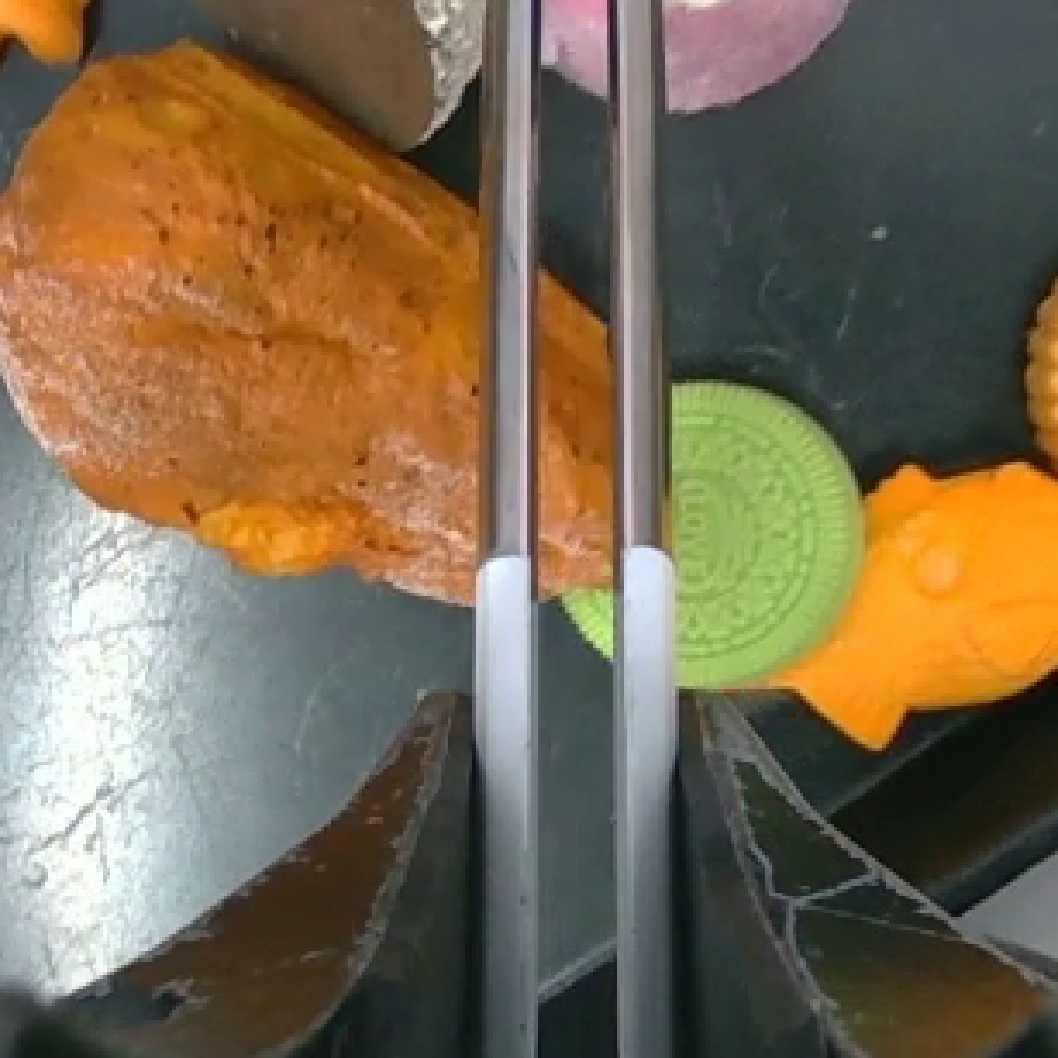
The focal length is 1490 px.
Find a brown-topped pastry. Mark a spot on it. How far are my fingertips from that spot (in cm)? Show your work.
Where the fingertips would meet: pixel (579, 721), depth ≈ 15.0 cm
Brown-topped pastry: pixel (232, 263), depth ≈ 18.2 cm
Forward = object depth - fingertip depth = 18.2 - 15.0 = 3.2 cm
Right of the fingertips ≈ -4.3 cm
Down from the fingertips ≈ -5.2 cm
Distance = sqrt(forward^2 + right^2 + down^2) = sqrt(3.2^2 + (-4.3)^2 + (-5.2)^2) = 7.5 cm
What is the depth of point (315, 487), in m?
0.194
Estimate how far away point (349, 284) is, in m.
0.185
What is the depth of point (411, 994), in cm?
7.8
